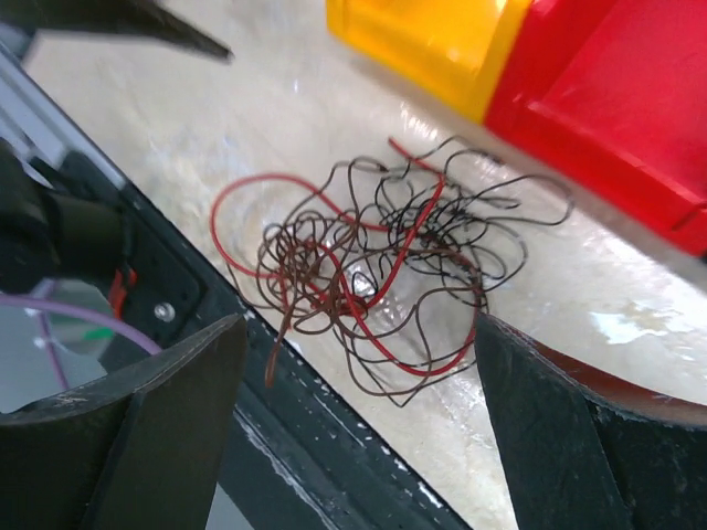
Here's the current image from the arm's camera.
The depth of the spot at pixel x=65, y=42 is 40.7 cm.
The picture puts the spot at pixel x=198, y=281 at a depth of 32.5 cm.
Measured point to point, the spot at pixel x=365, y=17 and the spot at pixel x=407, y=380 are 21.6 cm apart.
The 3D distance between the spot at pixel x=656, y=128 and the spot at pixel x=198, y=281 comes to 30.7 cm.
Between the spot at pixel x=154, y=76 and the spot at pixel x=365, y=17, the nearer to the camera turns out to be the spot at pixel x=365, y=17.
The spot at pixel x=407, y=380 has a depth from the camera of 27.1 cm.
